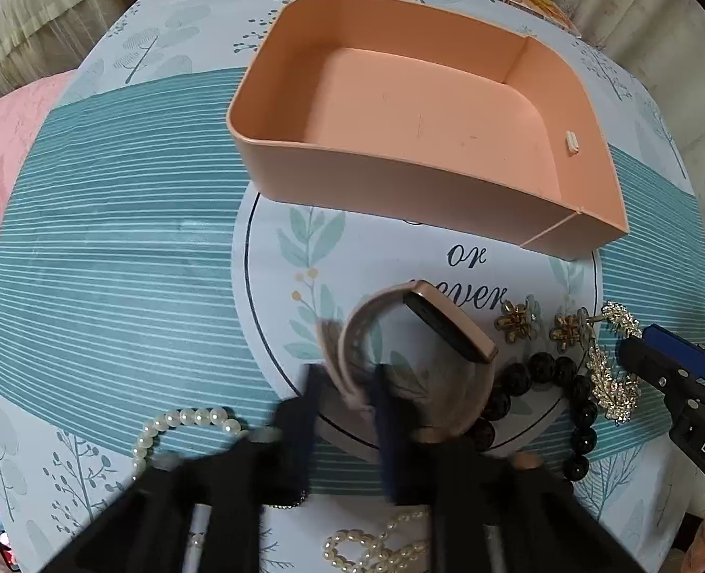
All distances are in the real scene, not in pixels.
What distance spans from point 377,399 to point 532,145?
0.176 m

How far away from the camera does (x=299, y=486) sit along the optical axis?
0.066m

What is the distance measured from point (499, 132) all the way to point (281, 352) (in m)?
0.174

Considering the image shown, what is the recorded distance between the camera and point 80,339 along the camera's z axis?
0.120m

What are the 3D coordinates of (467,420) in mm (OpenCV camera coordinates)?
(46, 53, 113)

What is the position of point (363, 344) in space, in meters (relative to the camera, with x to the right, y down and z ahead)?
(0.005, 0.025, 0.133)

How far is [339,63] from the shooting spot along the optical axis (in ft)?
0.539

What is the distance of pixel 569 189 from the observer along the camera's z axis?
147 mm

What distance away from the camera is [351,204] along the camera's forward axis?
137mm

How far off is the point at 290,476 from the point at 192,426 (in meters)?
0.078

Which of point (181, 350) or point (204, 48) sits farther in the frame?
point (204, 48)

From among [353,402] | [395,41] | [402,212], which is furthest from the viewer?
[395,41]

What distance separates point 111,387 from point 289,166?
13.4 cm

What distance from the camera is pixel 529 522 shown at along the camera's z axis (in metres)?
0.045

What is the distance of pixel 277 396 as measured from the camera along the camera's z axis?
0.126 m

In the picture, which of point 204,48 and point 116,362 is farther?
point 204,48

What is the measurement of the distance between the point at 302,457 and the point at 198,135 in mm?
165

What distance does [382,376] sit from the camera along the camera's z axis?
114 mm

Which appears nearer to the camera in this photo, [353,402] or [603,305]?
[353,402]

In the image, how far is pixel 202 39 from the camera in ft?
0.548

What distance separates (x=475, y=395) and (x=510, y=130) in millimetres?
156

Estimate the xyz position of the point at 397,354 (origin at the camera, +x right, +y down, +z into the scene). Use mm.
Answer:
(19, 29, 133)

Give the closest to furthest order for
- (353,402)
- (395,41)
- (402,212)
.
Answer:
(353,402)
(402,212)
(395,41)
